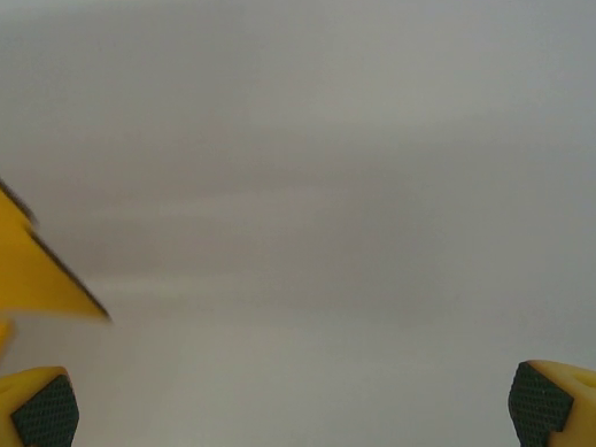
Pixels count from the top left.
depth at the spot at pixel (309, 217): 0.21 metres.
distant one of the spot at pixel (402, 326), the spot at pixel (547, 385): The spot at pixel (402, 326).
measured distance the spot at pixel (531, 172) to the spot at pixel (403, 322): 0.09 metres.
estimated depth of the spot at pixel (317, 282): 0.20 metres.
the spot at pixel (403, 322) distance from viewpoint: 0.19 metres.
